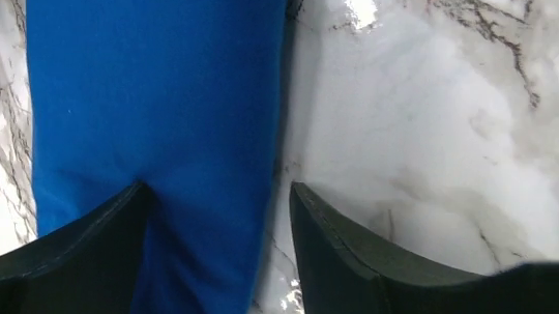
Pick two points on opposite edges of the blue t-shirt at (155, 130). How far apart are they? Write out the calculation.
True size ~ 8.9 cm
Edges: (33, 130), (276, 130)
Size in the image = 276 - 33 = 243 px
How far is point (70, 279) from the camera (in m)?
0.08
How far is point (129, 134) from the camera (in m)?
0.13
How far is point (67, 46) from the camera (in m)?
0.14
